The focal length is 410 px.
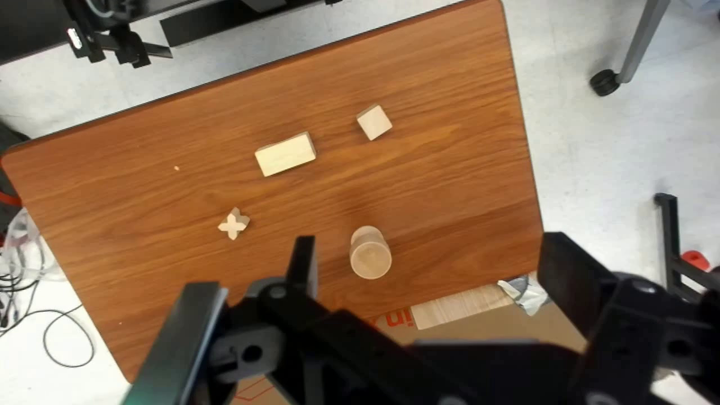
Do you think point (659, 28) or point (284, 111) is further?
point (659, 28)

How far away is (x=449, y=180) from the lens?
497 mm

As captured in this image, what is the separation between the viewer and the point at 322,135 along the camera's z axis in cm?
47.5

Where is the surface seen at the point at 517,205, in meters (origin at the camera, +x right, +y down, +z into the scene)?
(0.193, 0.001, 0.510)

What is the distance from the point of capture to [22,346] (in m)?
1.386

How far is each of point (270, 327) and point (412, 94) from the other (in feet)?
1.305

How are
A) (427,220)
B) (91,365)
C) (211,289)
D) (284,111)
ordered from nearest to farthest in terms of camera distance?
(211,289)
(284,111)
(427,220)
(91,365)

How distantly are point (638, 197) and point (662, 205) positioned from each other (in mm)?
66

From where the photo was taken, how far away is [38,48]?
450mm

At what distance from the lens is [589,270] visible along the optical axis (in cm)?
12.9

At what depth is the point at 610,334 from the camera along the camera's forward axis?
8.9cm

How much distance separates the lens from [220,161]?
480 mm

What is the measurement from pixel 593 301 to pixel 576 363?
5.6 centimetres

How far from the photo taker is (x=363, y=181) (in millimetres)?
494

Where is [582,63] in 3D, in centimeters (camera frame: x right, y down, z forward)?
(62.0, -39.5, 115.6)

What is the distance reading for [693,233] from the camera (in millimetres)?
1317

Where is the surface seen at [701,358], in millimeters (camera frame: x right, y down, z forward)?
(93, 42, 112)

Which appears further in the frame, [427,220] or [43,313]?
[43,313]

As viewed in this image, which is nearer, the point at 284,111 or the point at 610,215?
the point at 284,111

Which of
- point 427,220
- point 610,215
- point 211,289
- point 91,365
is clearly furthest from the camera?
point 91,365

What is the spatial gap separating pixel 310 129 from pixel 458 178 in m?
0.184

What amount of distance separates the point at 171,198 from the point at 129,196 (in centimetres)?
4.9

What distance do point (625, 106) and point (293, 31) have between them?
3.165 feet
